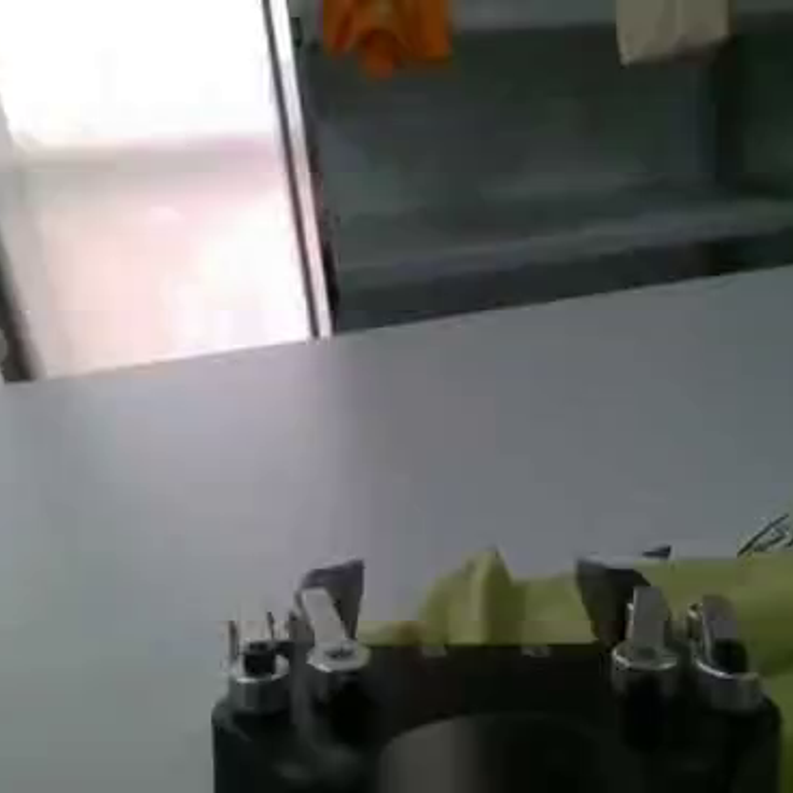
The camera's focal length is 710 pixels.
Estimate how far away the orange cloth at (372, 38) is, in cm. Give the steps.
True size ≈ 17.9 cm
Opposite edges: (324, 38), (449, 38)
Size in pixels = 449 − 324 = 125 px
Depth = focal length × true size / size in pixels = 710 × 17.9 / 125 = 101.7 cm
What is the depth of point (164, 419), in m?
0.47
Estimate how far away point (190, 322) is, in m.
1.69
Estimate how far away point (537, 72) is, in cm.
144.3
